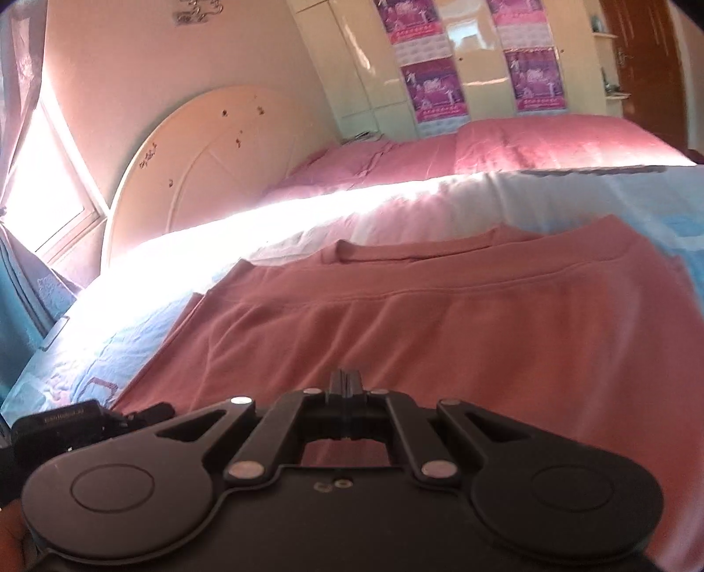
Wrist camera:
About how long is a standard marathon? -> A standard marathon is about 42.2 kilometres long.
So how much further back is the spot at pixel column 438, row 126 than the spot at pixel column 262, row 27, then? -> The spot at pixel column 438, row 126 is 656 mm farther back.
Report the depth value at the spot at pixel column 128, row 133. -> The spot at pixel column 128, row 133 sits about 900 mm away.
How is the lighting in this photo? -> Bright daylight from the window on the left overexposes parts of the bed.
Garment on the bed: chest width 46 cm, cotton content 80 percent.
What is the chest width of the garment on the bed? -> 46 cm
Which would the camera see as farther away: the spot at pixel column 364, row 210 or the spot at pixel column 326, row 291? -> That's the spot at pixel column 364, row 210.
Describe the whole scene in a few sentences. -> A reddish-pink garment is spread out on a bed with a light blue and white cover, and a dark gripper is in the foreground. Behind it are pink bedding, a cream rounded headboard and pale cupboards with purple and pink posters. There is a bright window with curtains on the left and a brown door at the far right.
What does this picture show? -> It shows a dark gripper in front of a reddish-pink garment laid out on a bed in a bedroom.
